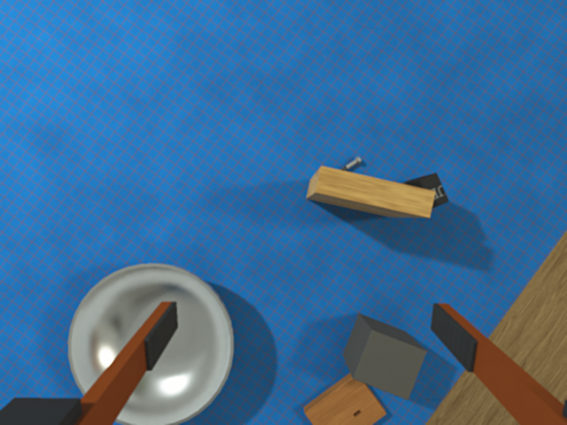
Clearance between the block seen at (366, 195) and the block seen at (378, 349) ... 11.1 centimetres
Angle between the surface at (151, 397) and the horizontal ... 50°
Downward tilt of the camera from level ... 89°
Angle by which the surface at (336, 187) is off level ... 0°
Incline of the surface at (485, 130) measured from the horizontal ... 0°
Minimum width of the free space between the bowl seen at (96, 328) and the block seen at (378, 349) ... 11.5 centimetres
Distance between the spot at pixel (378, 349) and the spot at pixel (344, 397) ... 8.3 centimetres
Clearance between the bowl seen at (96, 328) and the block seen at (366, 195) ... 12.9 centimetres
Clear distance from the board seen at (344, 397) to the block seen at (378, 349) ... 0.9 centimetres
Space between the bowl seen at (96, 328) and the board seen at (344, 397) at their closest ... 9.8 centimetres
